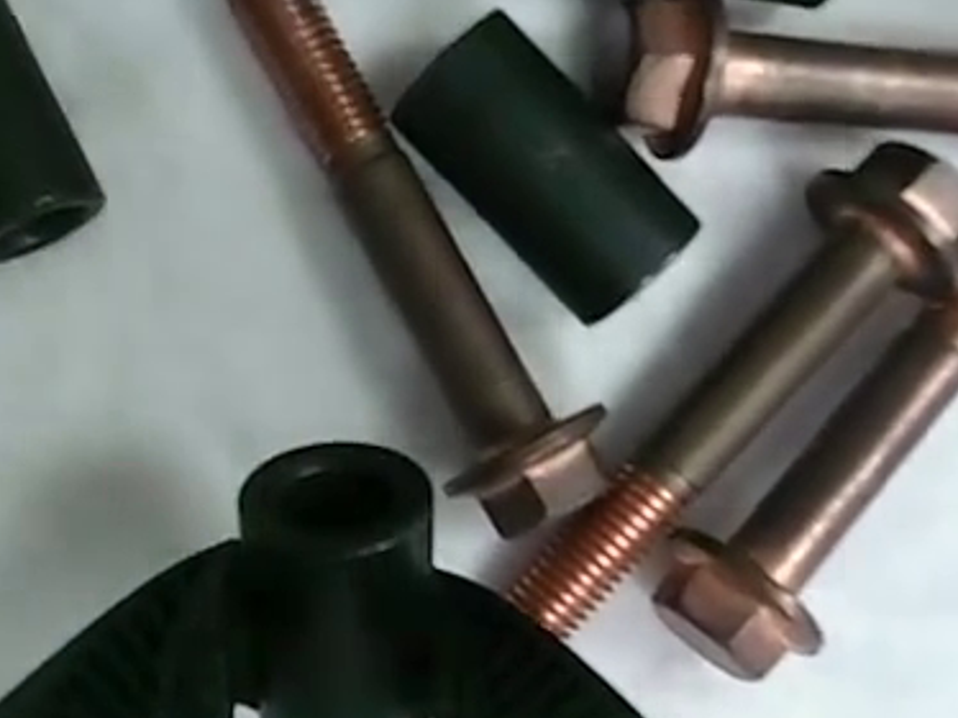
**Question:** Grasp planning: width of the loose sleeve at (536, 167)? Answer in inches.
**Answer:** 0.7 in.

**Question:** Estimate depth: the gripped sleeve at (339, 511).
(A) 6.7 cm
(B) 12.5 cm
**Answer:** B

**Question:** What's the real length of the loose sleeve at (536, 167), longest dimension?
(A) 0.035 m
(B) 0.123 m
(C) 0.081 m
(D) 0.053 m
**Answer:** A

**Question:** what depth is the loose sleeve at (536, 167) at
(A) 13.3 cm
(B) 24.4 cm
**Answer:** A

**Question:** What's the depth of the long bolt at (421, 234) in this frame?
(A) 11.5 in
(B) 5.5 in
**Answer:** B

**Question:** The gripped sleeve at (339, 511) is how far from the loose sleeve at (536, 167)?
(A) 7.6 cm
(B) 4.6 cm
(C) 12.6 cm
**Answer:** B

